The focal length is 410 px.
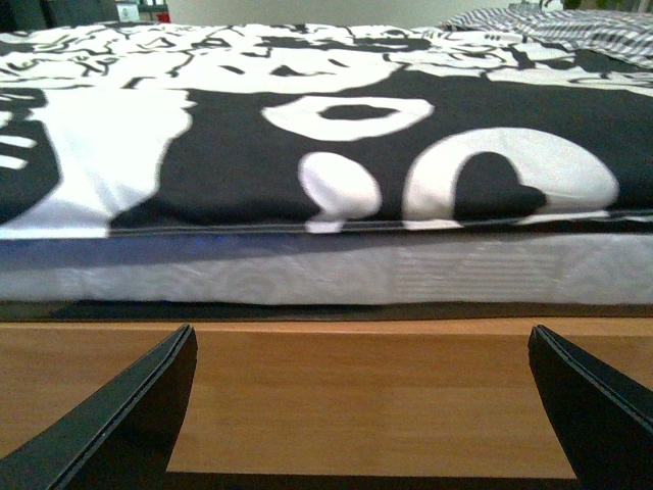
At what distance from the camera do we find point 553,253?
0.724 feet

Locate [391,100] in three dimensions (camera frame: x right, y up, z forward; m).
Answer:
(0.044, 0.101, 0.276)

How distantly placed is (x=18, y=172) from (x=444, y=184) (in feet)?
0.752

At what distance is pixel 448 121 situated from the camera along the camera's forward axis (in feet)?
0.802

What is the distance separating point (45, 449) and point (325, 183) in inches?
6.70

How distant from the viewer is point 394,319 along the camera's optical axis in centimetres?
24.0

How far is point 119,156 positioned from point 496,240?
0.695ft

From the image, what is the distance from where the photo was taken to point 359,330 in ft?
0.758

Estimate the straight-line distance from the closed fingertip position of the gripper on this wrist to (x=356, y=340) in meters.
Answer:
0.135

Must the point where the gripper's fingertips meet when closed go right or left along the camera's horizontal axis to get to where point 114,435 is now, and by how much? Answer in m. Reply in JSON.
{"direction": "left", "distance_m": 0.043}

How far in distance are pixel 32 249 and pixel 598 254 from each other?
12.19 inches

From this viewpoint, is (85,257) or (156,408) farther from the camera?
(85,257)

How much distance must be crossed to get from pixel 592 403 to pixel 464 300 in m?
0.164

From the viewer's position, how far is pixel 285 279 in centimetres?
23.2

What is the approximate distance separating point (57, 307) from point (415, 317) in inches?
8.38

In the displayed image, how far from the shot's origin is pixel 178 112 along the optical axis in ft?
0.858

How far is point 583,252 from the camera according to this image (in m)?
0.220

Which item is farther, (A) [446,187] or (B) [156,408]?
(A) [446,187]

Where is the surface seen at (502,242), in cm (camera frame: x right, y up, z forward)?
(9.5, 0.4, 21.8)

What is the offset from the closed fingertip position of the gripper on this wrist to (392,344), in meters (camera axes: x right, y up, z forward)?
(0.030, -0.032, 0.131)

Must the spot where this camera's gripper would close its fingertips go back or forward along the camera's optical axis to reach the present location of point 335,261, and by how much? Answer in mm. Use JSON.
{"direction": "forward", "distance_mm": 126}

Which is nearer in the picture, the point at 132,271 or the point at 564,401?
the point at 564,401

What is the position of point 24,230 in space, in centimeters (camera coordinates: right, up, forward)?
(-15.9, 1.0, 21.2)

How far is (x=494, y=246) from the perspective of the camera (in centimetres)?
21.9

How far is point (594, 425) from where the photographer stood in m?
0.078
